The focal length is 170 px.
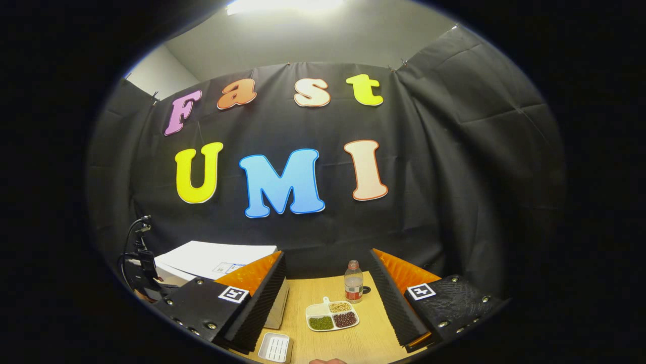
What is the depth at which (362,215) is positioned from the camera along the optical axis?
0.688 meters

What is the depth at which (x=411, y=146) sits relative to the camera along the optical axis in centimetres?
72.1

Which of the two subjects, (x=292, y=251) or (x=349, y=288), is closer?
(x=349, y=288)

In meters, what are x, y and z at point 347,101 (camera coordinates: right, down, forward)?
(0.122, -0.485, 0.727)

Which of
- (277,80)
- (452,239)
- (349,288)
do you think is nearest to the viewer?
(349,288)

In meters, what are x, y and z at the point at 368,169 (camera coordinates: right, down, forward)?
(0.202, -0.079, 0.709)

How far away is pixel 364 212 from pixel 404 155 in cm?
37.5

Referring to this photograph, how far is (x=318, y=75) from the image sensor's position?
0.722 meters

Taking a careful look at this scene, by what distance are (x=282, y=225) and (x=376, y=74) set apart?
1.133m

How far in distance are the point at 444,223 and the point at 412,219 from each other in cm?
18.2

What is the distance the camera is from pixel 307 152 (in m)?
0.684

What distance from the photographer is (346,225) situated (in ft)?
2.221

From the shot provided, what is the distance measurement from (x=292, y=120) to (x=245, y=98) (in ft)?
0.987

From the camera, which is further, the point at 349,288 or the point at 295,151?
the point at 295,151

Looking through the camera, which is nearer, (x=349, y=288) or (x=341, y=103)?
(x=349, y=288)

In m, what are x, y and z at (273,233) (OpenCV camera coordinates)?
(-0.213, 0.232, 0.640)

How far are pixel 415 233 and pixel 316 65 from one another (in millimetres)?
1203

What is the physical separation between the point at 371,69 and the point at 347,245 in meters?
1.185

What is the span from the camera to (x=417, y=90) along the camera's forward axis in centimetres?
65.9

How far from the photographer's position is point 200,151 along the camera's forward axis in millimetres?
584

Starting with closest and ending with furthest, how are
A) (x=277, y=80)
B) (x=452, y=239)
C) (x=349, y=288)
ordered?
(x=349, y=288) < (x=452, y=239) < (x=277, y=80)

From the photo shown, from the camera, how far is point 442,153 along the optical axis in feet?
1.984

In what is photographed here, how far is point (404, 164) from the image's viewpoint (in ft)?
2.365
